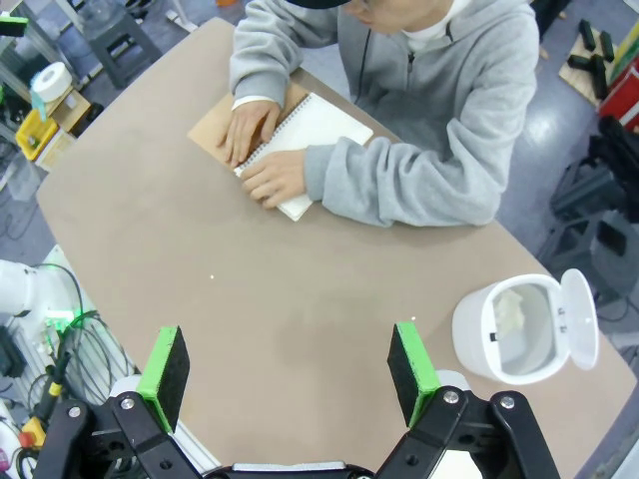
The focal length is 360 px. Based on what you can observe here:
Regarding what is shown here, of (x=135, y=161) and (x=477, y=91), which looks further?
(x=135, y=161)

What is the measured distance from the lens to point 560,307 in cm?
38.8

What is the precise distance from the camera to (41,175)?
1654mm

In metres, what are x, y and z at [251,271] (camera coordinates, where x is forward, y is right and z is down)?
(0.568, -0.108, 0.039)

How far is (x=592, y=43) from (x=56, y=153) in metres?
3.284

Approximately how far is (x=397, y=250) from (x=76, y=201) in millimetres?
639

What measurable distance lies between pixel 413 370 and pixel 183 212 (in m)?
0.572

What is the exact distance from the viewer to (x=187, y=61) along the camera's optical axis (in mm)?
687

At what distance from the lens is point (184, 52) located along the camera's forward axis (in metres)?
0.696

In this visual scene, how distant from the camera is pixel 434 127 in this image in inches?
27.54

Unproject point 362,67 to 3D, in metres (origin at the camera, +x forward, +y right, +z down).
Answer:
(0.668, 0.087, -0.363)

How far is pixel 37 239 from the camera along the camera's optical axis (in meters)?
1.601

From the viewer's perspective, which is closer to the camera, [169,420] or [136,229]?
[169,420]

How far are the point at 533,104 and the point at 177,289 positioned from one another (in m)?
1.878

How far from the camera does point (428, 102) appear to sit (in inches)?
24.38

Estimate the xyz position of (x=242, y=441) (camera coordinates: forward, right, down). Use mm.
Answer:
(507, -122, 306)

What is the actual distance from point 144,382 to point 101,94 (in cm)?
235.5

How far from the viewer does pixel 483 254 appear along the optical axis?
0.541 m

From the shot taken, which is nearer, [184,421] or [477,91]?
[477,91]

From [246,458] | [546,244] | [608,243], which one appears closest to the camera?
[246,458]

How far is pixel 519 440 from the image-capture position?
0.073 metres

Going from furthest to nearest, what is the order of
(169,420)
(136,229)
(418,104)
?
(418,104) → (136,229) → (169,420)

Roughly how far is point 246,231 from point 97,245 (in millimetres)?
306
